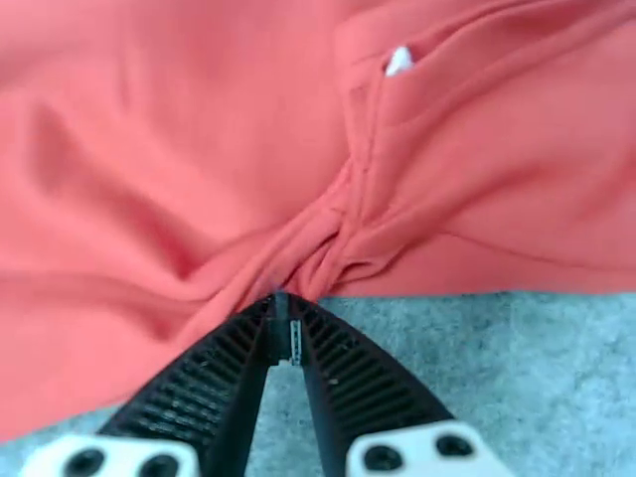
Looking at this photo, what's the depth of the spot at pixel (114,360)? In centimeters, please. Roughly 14 cm
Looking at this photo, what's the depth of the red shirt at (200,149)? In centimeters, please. Roughly 13 cm
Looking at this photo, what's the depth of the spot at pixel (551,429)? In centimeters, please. Roughly 15 cm
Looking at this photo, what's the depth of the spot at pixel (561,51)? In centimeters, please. Roughly 13 cm
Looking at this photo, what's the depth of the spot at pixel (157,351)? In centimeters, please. Roughly 13 cm
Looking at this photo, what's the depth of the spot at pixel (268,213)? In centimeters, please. Roughly 13 cm
